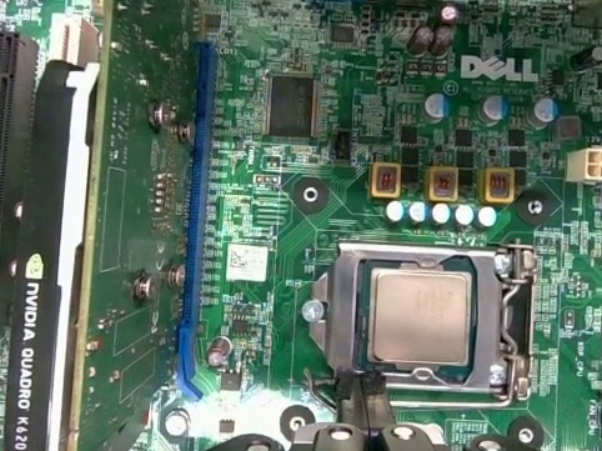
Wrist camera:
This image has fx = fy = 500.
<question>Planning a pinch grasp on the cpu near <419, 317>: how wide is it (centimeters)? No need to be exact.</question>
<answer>3</answer>
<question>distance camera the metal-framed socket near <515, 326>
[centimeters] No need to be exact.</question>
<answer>16</answer>
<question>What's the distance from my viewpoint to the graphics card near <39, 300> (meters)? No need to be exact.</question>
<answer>0.09</answer>
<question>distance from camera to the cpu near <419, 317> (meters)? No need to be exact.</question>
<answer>0.16</answer>
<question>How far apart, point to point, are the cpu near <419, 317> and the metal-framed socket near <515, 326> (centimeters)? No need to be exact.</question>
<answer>3</answer>
